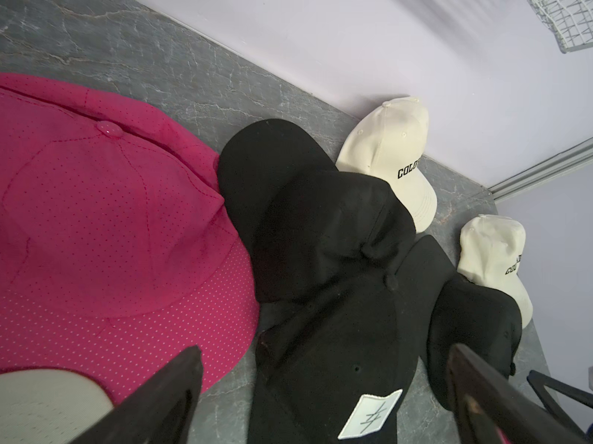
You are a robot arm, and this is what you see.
For alignment with the top button located at (106, 127), how should the TCP move across and up or down in its own frame? [inches] Reply in plain English.
To point right at the top button located at (106, 127), I need to shift 6 in left and 2 in up.
Please tell me the depth of the top button located at (106, 127) as seen from the camera. [inches] Reply in plain English.
The camera sees the top button located at (106, 127) at a depth of 7 in.
